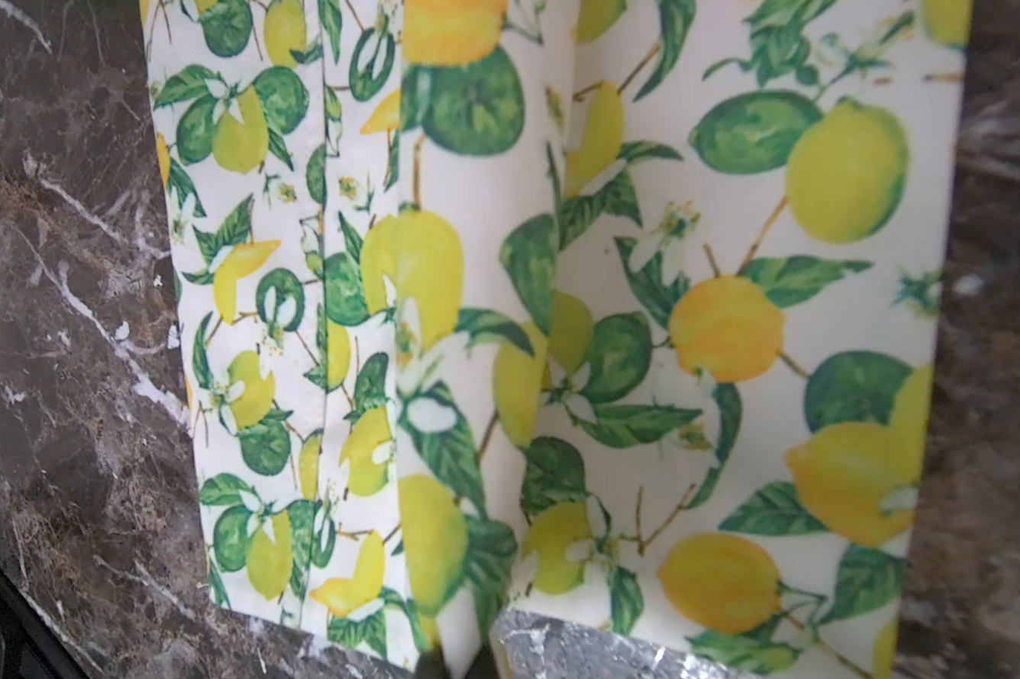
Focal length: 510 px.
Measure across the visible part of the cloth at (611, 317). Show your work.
True span ~ 23.7 cm
Endpoints: (179, 317), (935, 317)
Apparent span = 935 - 179 = 756 px
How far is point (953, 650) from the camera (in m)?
0.105
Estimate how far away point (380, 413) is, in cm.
16.6
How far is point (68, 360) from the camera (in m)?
0.267
